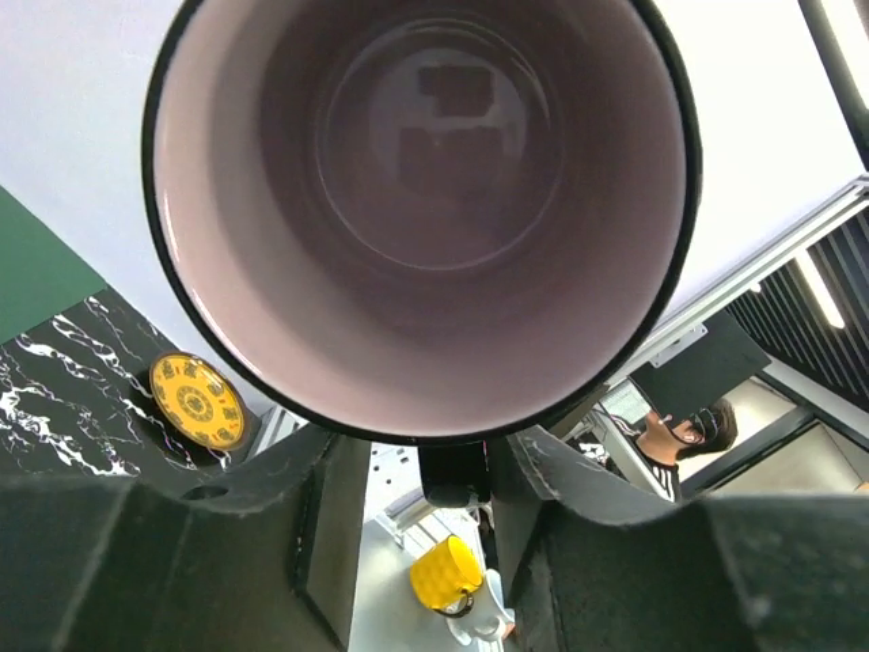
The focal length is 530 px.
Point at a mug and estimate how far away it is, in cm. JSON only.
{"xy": [444, 576], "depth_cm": 80.0}
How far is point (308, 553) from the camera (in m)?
0.07
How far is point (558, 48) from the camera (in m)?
0.09
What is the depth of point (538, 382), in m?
0.10
